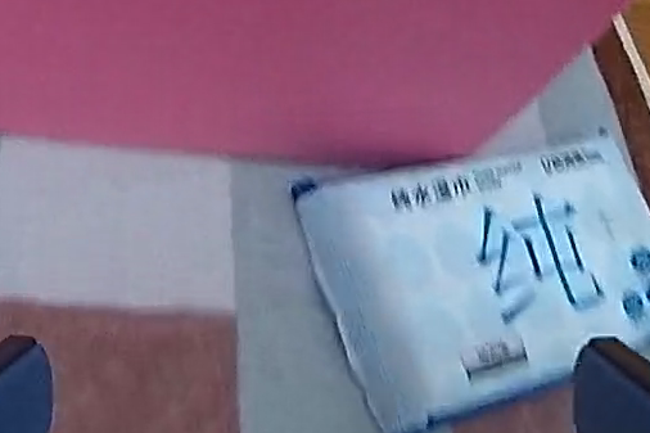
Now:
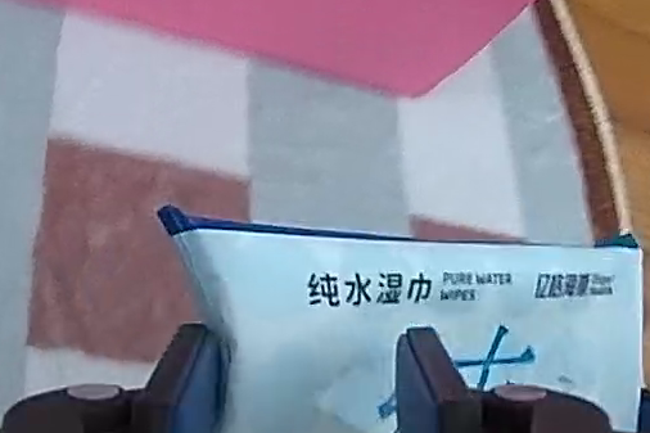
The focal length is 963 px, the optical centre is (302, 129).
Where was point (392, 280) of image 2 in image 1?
out of view
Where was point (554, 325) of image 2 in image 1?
out of view
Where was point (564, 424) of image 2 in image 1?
on the gripper
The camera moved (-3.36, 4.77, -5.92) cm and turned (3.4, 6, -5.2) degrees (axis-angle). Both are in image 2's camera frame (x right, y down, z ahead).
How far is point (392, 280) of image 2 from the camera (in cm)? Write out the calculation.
Same point in image 1: out of view, so can't triangulate
Estimated depth ≈ 16.2 cm
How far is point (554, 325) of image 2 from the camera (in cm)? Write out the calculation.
Same point in image 1: out of view, so can't triangulate
Estimated depth ≈ 18.1 cm
